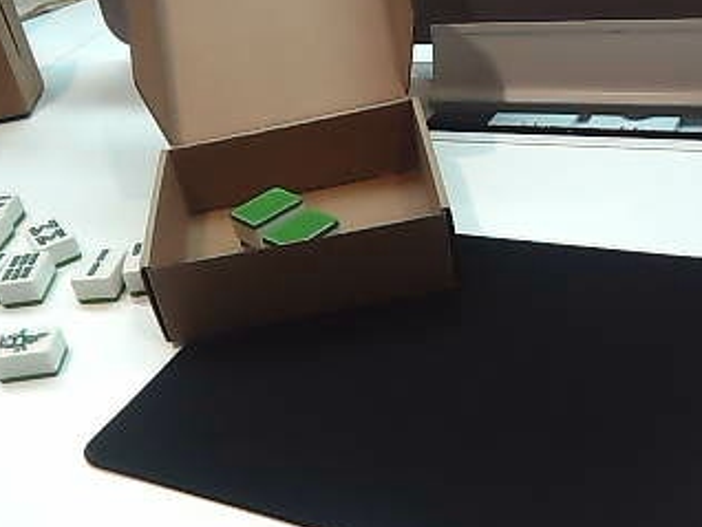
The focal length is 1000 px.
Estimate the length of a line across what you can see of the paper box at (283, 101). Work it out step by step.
Real span ≈ 19.5 cm
Edges: (157, 118), (407, 86)
Span in the image = √((407 − 157)² + (118 − 86)²) = 252 px
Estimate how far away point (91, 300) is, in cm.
74.6
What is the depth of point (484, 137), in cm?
83.0
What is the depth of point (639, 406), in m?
0.535
